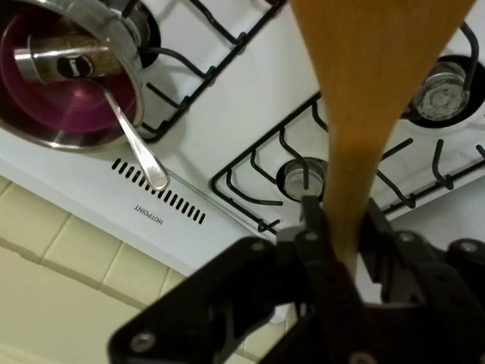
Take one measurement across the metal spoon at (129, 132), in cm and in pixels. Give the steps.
Real size ≈ 12.0 cm
Opposite edges: (102, 88), (165, 190)
Size in the image = √((165 - 102)² + (190 - 88)²) = 120 px
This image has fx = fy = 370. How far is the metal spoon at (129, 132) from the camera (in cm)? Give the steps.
Depth = focal length · real size / size in the image = 370 · 12.0 / 120 = 37.0 cm
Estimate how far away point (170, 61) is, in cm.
46.4
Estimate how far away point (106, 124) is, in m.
0.38
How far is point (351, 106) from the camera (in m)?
0.12
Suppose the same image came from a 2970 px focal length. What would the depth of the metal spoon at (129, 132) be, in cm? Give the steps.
Depth = focal length · real size / size in the image = 2970 · 12.0 / 120 = 297.0 cm
